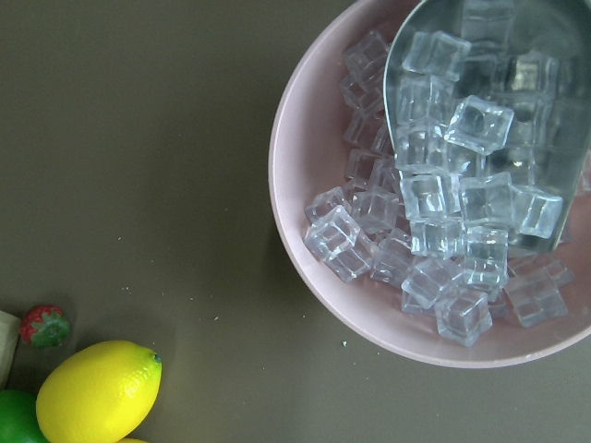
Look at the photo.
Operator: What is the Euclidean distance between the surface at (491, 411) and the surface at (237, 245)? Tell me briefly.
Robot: About 9 inches.
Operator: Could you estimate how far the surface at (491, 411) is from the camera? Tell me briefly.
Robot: Roughly 12 inches from the viewpoint.
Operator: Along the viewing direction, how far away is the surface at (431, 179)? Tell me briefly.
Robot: 9 inches or so.
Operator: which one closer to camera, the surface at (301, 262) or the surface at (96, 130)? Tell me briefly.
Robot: The nearer one is the surface at (301, 262).
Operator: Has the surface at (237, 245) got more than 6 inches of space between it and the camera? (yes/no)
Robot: Yes.
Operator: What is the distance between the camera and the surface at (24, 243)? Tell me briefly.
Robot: 14 inches or so.
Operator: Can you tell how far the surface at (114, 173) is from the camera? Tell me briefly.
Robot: I'd estimate 13 inches.
